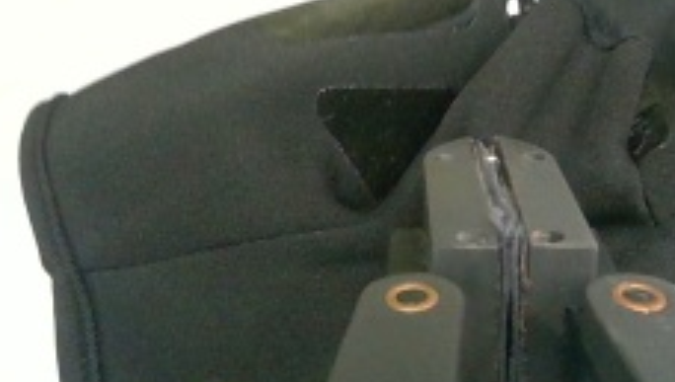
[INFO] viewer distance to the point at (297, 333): 11.1 centimeters
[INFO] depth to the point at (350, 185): 12.9 centimeters
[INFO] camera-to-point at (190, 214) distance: 12.2 centimeters
